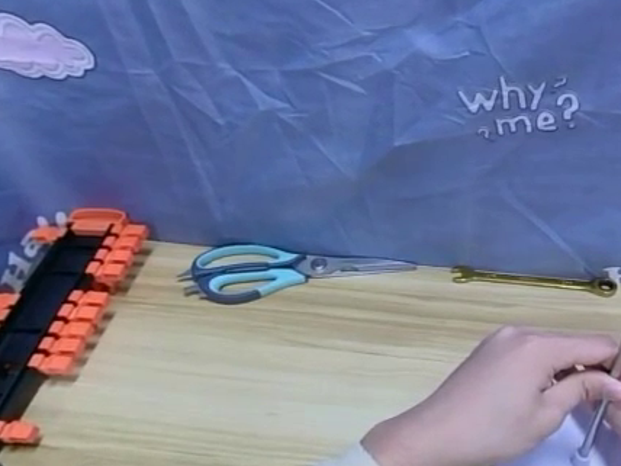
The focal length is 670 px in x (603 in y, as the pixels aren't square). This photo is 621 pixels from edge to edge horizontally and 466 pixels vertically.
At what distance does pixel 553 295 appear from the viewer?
0.599m

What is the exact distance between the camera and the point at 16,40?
0.564 m

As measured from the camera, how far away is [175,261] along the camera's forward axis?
2.302 feet

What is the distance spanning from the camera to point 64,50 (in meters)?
0.559

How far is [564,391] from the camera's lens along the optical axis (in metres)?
0.364

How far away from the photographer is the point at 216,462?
529mm

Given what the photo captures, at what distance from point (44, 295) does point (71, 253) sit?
4.8 centimetres

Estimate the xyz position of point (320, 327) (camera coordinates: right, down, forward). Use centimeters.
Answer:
(0.9, 9.5, 61.9)

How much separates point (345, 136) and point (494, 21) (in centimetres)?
16.2

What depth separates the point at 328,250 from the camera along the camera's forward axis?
66.7 centimetres

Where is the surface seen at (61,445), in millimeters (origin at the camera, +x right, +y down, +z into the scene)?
(-182, 179, 561)

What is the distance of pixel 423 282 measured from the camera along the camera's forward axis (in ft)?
2.082

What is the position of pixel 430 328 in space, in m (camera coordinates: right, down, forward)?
(0.107, 0.097, 0.601)

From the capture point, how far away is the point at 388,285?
2.088ft
